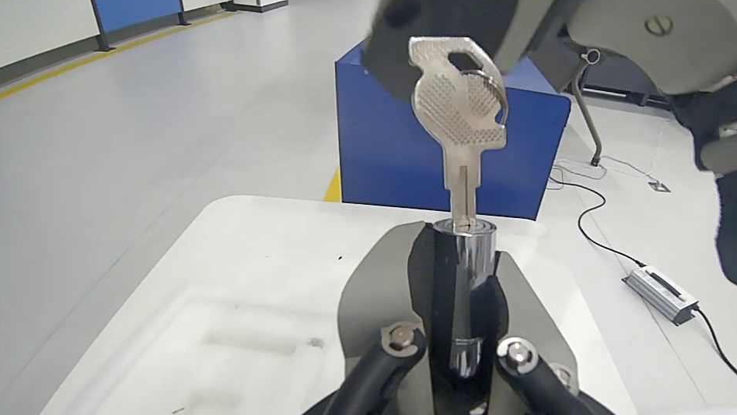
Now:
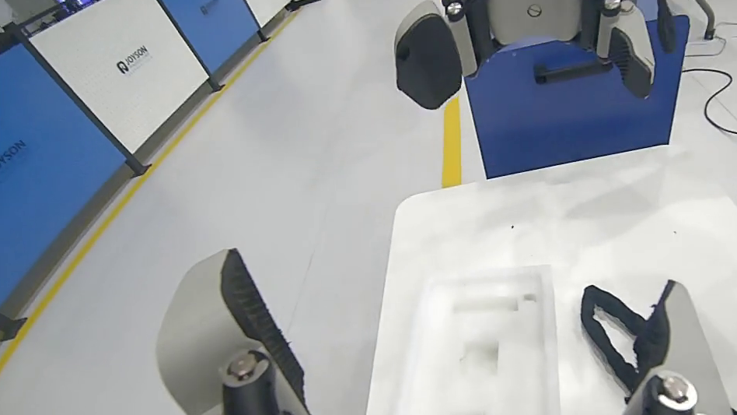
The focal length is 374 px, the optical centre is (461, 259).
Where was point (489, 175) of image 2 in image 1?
[344, 200]
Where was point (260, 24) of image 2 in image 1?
[185, 8]
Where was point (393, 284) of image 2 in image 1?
[147, 289]
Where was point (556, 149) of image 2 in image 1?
[422, 194]
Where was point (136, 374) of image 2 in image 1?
out of view
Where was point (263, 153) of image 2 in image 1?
[122, 127]
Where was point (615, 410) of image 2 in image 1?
out of view
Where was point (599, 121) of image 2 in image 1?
hidden
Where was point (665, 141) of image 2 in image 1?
[531, 217]
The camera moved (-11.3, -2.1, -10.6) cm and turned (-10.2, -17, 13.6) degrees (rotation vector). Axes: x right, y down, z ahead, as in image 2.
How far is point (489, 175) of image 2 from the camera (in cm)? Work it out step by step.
In image 1: (344, 200)
Lens distortion: small
Without the rotation = (344, 200) rotated by (10.2, 17, -13.6) degrees = (438, 151)
Shift in x = 438 - 489 = -51 px
Pixels from centre = 438 - 461 = -23 px
Depth = (focal length * move right - pixels from centre * move ahead) / shift = (374 * (-11.3) - (-23) * (-10.6)) / (-51) = (-4226.2 - 243.8) / (-51) = -4470 / (-51) = 87.6 cm
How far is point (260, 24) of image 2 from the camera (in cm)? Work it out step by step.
In image 1: (185, 8)
Lens distortion: too large to triangulate
Estimated depth: about 455.6 cm
